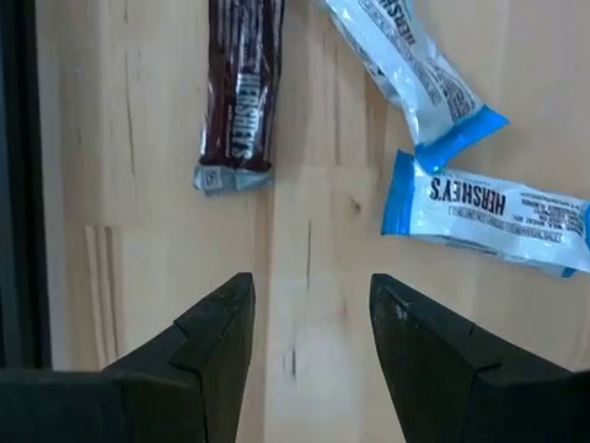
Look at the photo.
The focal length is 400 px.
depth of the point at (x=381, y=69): 13.8cm
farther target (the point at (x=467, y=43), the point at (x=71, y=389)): the point at (x=467, y=43)
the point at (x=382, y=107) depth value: 15.9cm
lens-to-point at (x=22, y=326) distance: 15.1cm
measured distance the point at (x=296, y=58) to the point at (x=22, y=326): 15.0cm
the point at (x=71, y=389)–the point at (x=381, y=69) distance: 13.3cm
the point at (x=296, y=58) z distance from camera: 15.5cm
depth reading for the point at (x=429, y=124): 14.2cm
